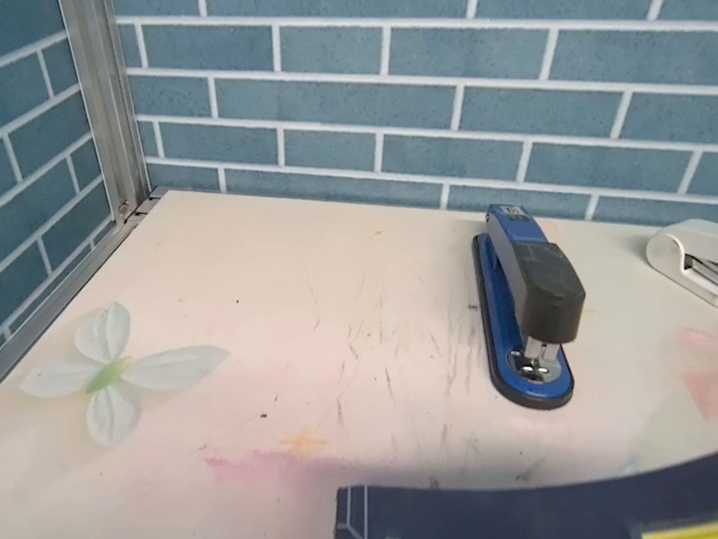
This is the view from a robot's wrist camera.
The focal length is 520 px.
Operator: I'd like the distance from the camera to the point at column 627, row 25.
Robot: 404 mm.
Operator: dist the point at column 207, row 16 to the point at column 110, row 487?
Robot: 358 mm.
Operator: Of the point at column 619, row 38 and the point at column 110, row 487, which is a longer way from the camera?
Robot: The point at column 619, row 38.
